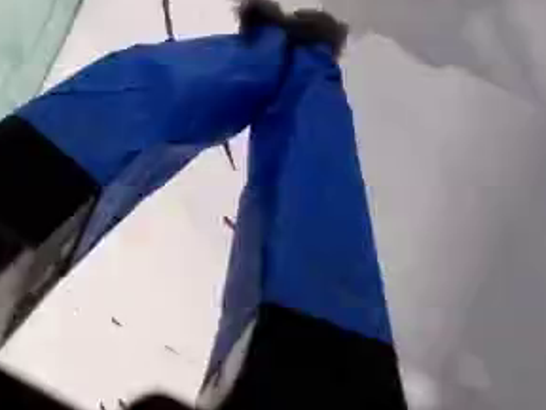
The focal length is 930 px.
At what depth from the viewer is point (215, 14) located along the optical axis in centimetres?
23.2

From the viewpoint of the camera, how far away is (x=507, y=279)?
202mm

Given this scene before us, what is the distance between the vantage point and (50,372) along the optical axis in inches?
12.86

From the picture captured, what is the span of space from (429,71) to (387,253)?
0.152ft

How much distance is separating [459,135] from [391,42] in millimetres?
25

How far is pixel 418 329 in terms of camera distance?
22.1cm

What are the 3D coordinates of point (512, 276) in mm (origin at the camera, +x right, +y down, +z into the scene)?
(51, 15, 201)

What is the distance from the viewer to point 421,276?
0.709 feet

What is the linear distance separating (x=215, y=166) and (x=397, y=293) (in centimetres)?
6.0

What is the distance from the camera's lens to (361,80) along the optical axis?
210 mm

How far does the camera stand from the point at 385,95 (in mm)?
208

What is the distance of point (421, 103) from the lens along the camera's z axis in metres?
0.202

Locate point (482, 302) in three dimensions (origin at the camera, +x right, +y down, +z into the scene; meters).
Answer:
(0.046, 0.021, 0.208)

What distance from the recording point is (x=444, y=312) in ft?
0.706

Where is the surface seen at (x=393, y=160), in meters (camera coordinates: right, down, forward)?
(0.027, -0.010, 0.211)
